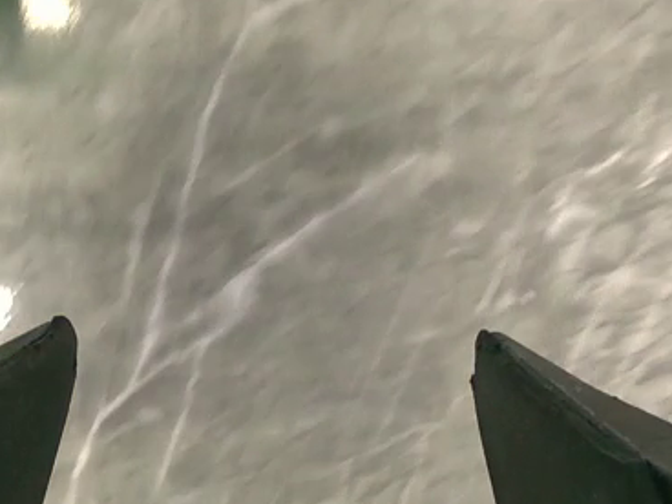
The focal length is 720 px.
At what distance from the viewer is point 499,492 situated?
132 mm

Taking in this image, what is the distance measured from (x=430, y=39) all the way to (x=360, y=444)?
158mm

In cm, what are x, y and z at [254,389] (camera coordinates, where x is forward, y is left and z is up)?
(26.7, 3.1, -5.2)

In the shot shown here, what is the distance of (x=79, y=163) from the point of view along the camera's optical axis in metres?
0.23

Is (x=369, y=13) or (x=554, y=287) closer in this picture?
(x=369, y=13)

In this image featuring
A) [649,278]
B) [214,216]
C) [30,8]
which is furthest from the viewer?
[649,278]

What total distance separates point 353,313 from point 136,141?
4.02 inches

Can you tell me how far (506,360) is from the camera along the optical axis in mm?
128

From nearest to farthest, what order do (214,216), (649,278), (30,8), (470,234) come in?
1. (30,8)
2. (214,216)
3. (470,234)
4. (649,278)

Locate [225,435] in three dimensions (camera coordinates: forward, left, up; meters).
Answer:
(0.268, 0.042, -0.069)

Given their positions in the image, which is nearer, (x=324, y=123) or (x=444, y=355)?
(x=324, y=123)

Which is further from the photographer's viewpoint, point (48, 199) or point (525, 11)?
point (525, 11)

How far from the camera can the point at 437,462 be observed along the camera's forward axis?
30.3 cm

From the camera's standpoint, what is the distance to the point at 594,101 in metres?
0.28

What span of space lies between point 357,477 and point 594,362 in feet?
0.38

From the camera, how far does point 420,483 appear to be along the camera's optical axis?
303 millimetres

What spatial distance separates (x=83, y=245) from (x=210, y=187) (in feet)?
0.15

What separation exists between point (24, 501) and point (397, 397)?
0.19 metres

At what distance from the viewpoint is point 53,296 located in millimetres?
235

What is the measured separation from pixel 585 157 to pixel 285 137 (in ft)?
0.41

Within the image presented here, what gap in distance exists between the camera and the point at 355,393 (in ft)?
0.92

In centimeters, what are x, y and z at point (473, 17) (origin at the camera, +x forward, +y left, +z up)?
(26.0, -4.9, 8.4)

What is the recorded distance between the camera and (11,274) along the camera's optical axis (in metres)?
0.23
